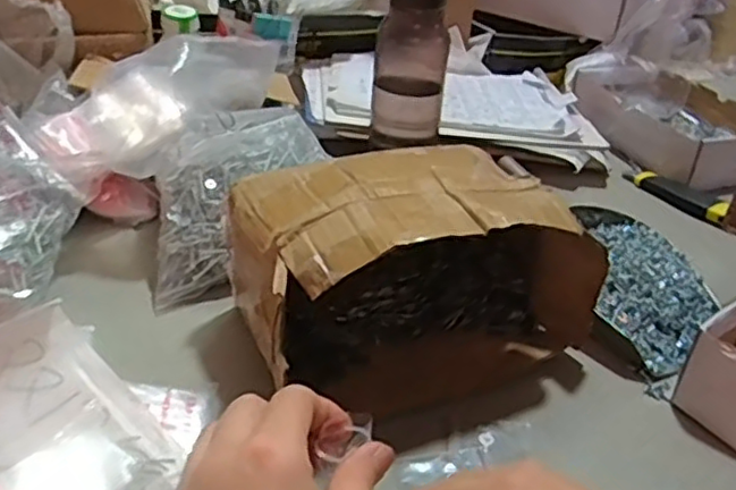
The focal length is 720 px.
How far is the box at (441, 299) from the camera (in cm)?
50.9
